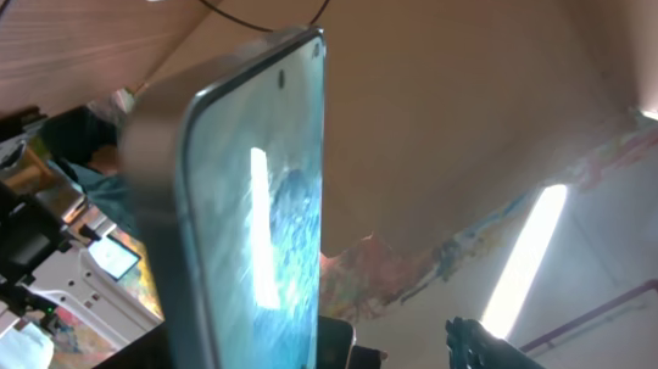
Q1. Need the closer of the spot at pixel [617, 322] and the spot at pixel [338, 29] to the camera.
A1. spot at pixel [338, 29]

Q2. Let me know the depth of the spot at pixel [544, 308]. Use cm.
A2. 232.0

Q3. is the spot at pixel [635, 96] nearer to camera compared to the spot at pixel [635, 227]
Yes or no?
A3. Yes.

